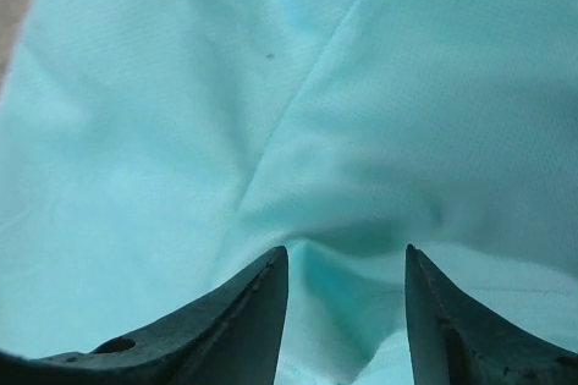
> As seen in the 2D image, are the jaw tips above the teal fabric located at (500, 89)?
no
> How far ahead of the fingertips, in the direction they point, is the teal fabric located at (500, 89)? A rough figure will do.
approx. 23 mm
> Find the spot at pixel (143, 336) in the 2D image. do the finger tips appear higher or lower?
higher
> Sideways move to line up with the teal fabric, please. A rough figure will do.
right: 42 mm
